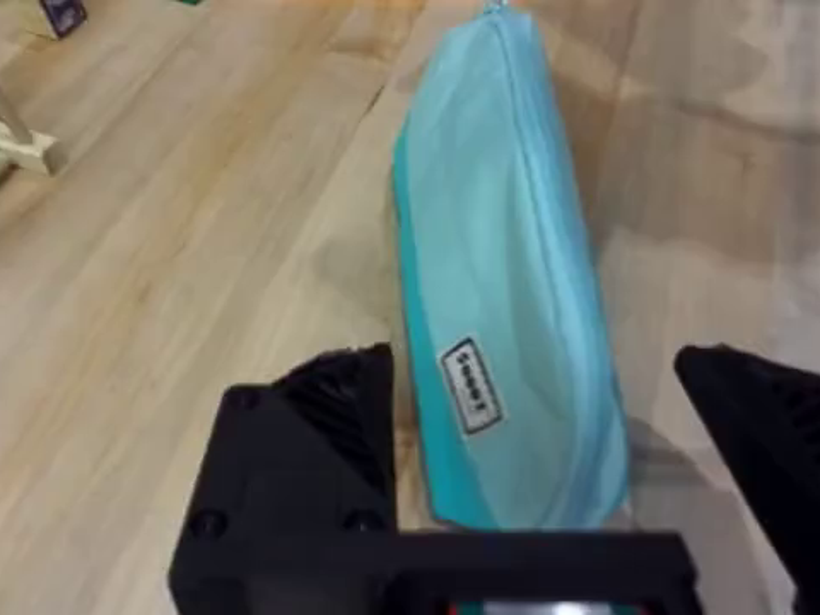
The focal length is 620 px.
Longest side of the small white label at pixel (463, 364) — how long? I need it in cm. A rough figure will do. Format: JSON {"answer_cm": 3}
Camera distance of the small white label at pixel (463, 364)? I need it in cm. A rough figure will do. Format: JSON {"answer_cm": 22}
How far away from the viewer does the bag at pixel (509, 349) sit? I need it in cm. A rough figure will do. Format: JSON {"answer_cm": 20}
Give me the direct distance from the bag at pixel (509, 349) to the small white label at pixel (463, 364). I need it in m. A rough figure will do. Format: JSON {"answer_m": 0.02}
